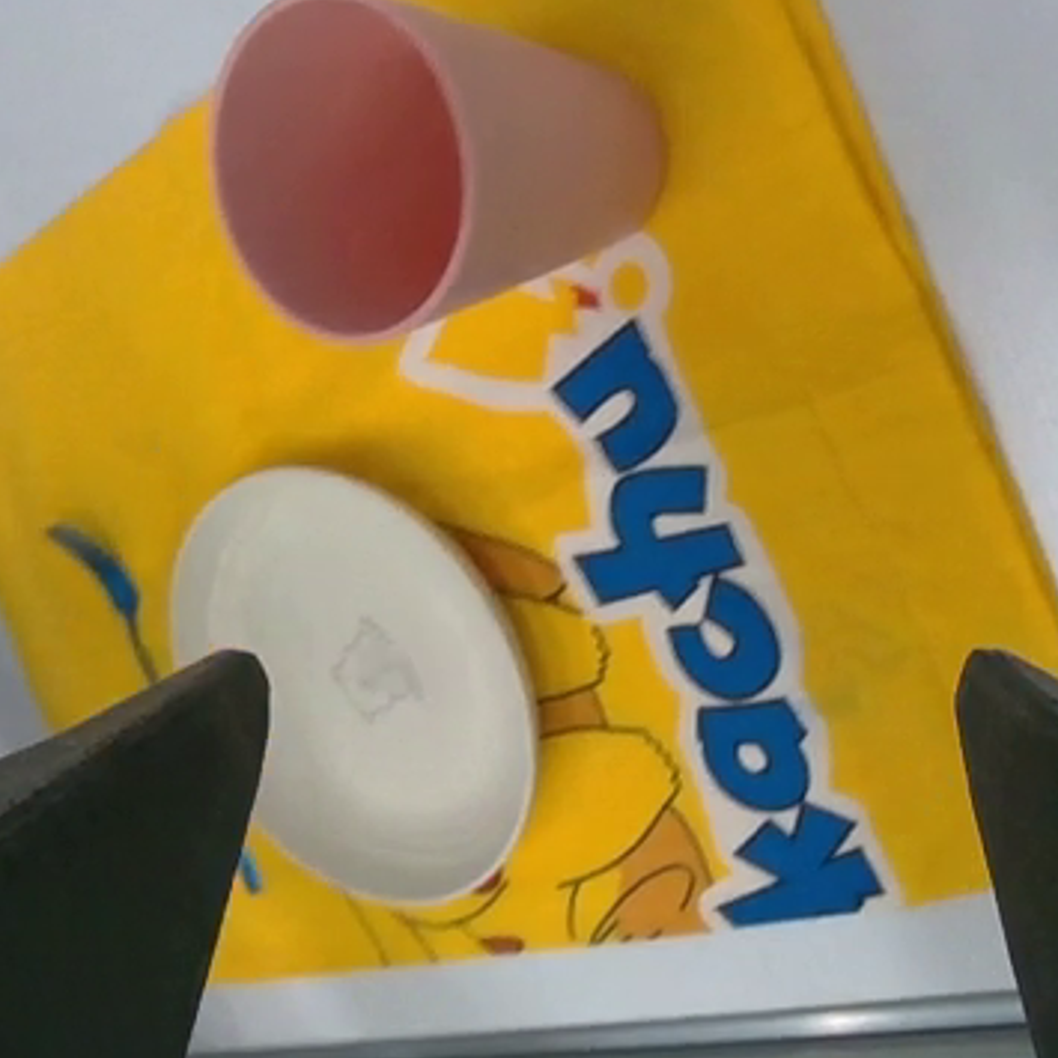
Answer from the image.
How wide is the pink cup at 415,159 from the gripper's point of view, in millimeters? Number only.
82

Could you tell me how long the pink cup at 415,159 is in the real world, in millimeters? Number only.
118

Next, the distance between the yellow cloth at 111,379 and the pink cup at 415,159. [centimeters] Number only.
25.8

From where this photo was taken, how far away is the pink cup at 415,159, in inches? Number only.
14.4

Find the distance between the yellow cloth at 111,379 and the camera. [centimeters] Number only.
54.7

